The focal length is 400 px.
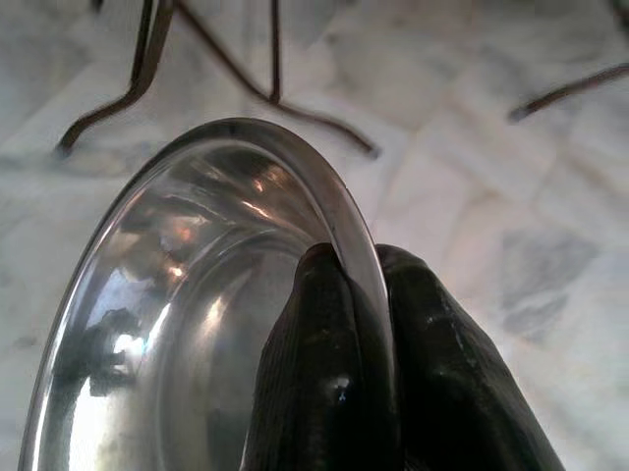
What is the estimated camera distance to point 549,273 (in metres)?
0.762

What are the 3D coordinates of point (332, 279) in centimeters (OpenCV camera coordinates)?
(0.4, 0.9, 7.3)

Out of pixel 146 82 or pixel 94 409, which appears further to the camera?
pixel 146 82

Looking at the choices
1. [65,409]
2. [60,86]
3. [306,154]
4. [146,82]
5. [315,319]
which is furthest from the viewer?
[60,86]

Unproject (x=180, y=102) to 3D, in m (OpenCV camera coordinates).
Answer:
(-0.287, -0.276, 0.850)

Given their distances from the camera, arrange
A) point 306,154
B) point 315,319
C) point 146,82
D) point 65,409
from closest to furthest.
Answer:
point 315,319, point 306,154, point 65,409, point 146,82

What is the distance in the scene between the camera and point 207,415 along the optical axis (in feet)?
0.512

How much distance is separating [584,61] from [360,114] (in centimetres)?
56.4

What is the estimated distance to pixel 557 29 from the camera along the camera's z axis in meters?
0.961

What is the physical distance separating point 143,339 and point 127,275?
0.097 feet

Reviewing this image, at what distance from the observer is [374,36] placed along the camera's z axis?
93.6 cm

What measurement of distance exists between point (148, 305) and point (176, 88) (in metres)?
0.800

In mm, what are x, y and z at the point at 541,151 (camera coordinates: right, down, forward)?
(487, -169, 841)

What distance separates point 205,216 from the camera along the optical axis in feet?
0.531

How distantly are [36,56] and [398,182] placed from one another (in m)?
0.851

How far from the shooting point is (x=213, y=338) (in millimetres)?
166

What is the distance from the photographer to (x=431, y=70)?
90.1 cm

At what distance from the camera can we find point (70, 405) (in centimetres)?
16.2

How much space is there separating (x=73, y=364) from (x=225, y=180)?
0.348ft

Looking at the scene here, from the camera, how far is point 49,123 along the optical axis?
2.743 ft

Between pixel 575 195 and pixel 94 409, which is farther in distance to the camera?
pixel 575 195

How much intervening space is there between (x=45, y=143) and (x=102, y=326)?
83.3 centimetres
